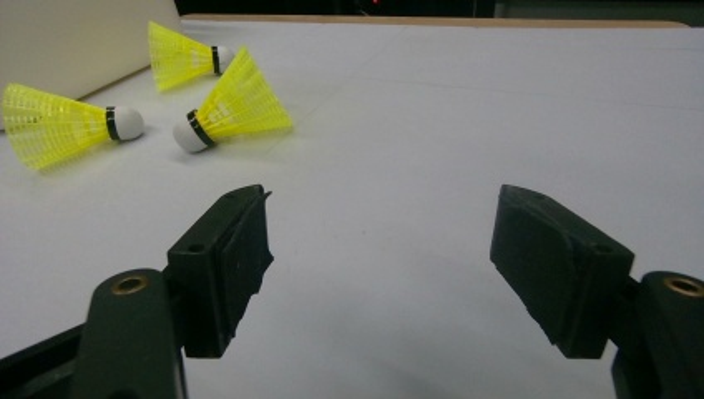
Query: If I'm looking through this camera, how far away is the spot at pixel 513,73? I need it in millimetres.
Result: Roughly 300mm
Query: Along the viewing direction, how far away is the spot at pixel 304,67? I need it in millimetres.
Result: Roughly 367mm
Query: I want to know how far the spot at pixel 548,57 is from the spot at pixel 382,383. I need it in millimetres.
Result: Roughly 314mm
